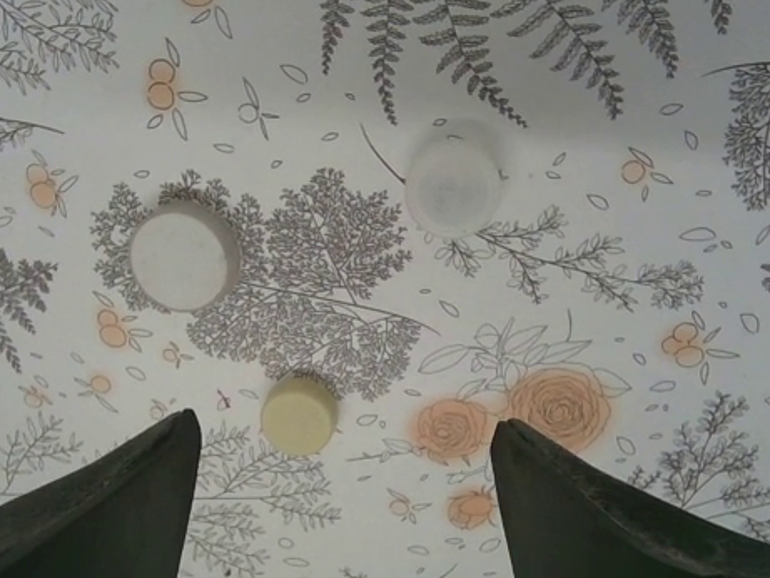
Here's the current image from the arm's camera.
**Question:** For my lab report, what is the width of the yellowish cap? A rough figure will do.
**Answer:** About 3 cm.

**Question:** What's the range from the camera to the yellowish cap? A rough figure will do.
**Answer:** About 26 cm.

